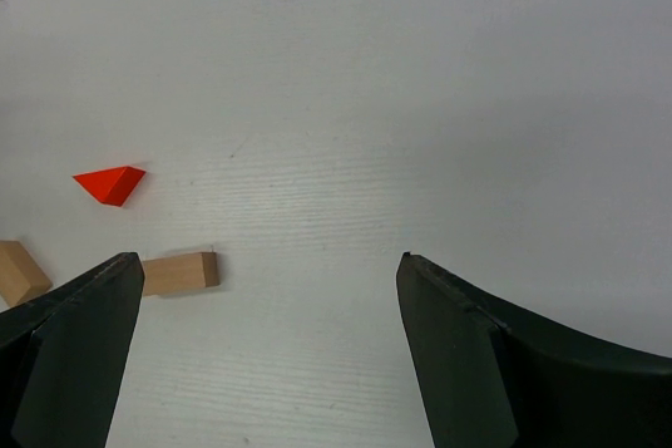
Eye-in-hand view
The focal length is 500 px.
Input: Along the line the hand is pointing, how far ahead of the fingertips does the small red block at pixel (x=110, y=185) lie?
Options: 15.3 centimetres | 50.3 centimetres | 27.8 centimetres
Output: 15.3 centimetres
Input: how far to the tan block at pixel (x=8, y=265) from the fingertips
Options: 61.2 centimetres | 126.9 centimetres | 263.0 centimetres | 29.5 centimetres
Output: 29.5 centimetres
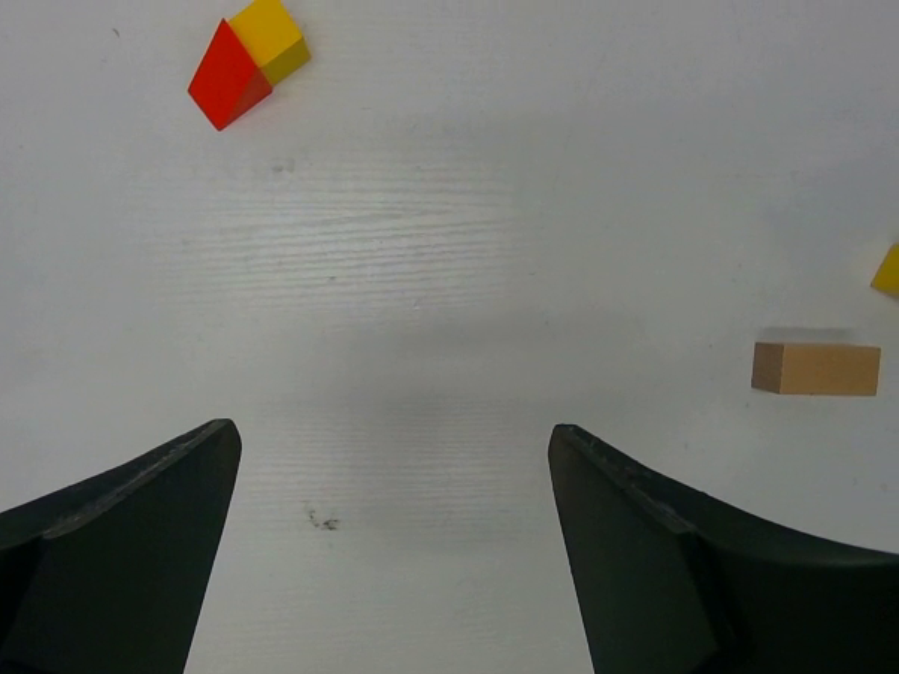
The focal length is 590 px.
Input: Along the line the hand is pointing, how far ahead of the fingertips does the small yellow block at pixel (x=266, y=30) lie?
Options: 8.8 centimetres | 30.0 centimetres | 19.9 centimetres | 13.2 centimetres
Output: 19.9 centimetres
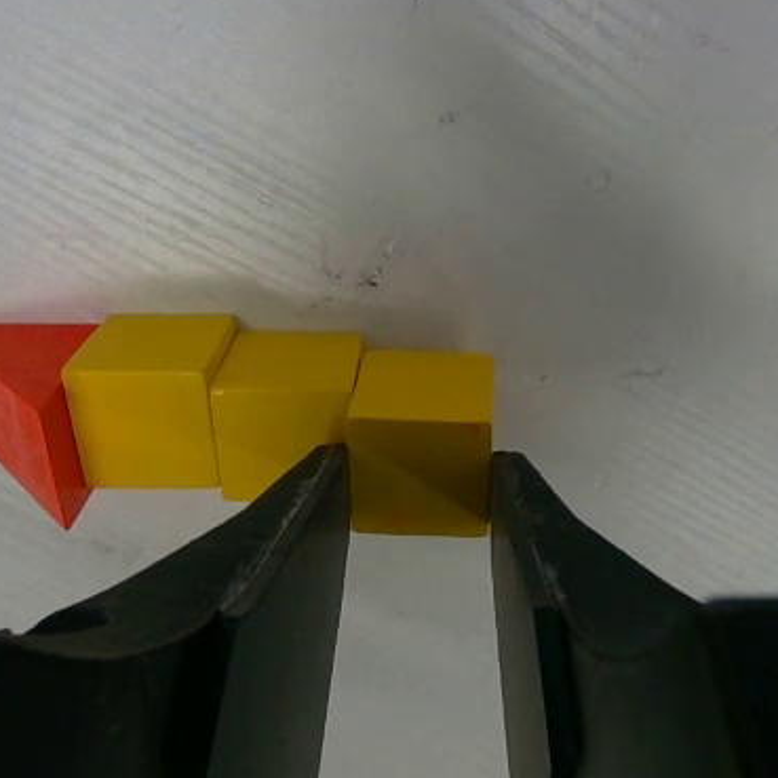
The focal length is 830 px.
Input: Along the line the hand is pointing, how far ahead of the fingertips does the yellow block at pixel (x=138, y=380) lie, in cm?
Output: 0.6 centimetres
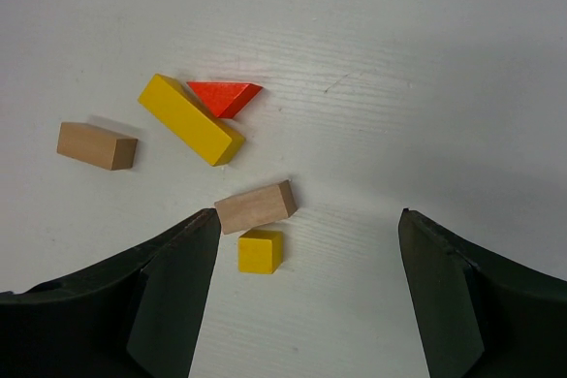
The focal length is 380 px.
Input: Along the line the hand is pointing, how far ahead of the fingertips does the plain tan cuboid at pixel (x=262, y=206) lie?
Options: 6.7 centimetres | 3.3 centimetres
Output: 6.7 centimetres
